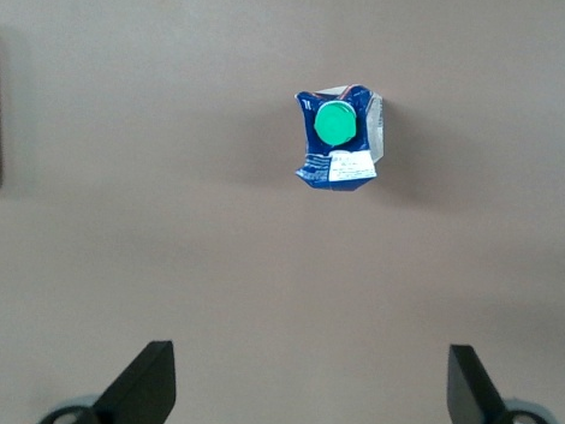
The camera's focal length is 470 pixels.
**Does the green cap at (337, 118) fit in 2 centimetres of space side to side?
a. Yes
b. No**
b

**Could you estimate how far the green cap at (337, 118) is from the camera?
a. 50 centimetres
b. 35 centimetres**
b

